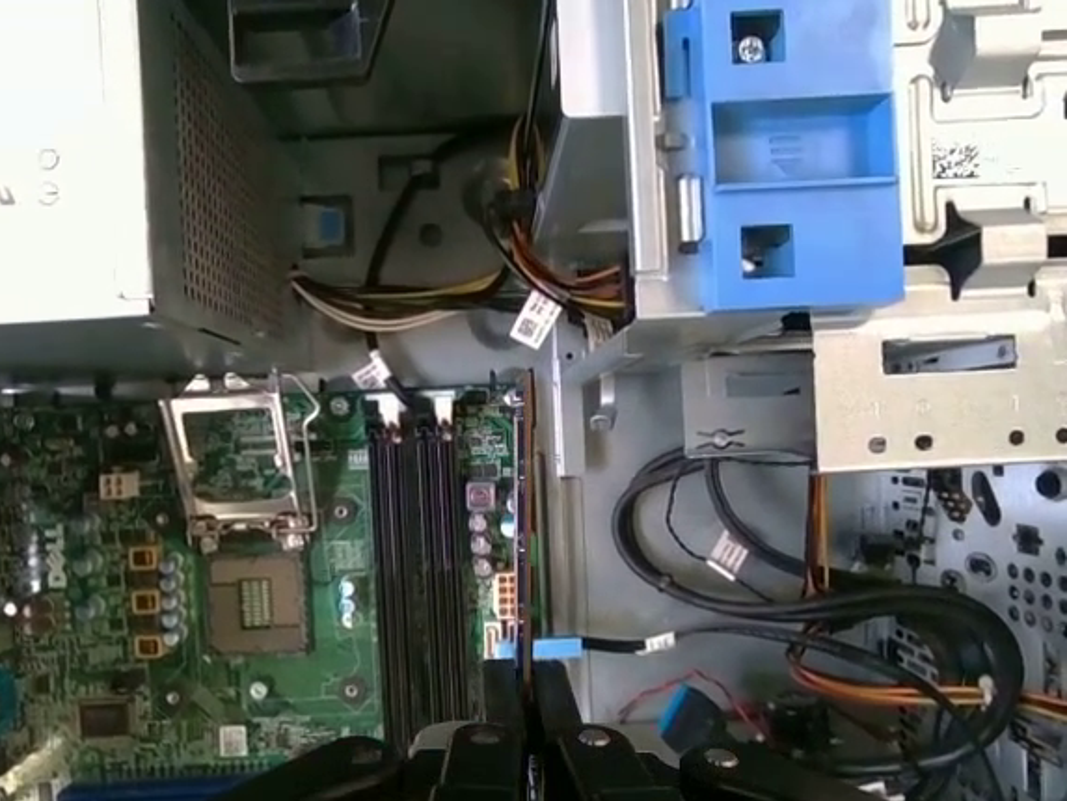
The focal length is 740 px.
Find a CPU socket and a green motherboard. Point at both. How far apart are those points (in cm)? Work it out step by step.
CPU socket: at (257, 604), depth ≈ 30.5 cm
Green motherboard: at (120, 561), depth ≈ 30.6 cm
Offset across the image ≈ 6.1 cm
Depth offset = 30.6 - 30.5 = 0.1 cm
Straight-line distance = √(offset across the image² + depth offset²) = √(6.1² + 0.1²) = 6.1 cm
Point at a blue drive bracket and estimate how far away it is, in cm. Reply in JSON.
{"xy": [788, 157], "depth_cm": 15.2}
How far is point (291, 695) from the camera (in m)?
0.31
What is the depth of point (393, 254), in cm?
31.1
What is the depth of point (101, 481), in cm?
29.4
